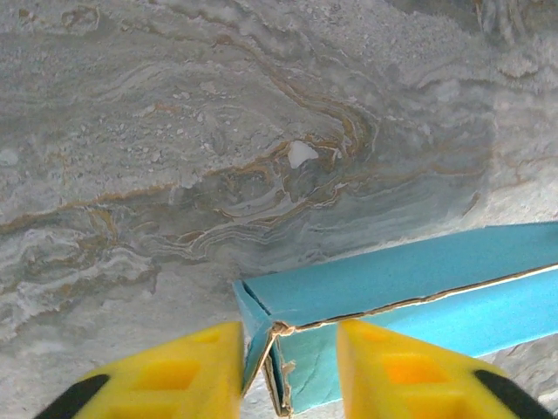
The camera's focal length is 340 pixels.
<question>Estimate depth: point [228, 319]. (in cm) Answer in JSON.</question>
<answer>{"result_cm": 23}</answer>
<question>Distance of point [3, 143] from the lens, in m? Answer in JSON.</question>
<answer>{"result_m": 0.20}</answer>
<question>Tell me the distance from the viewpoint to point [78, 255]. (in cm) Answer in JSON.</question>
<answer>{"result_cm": 21}</answer>
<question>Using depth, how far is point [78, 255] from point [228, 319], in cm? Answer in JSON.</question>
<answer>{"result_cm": 10}</answer>
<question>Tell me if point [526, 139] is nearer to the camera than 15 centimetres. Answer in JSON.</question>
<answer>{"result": false}</answer>
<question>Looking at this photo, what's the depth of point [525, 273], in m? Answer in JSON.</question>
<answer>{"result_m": 0.12}</answer>
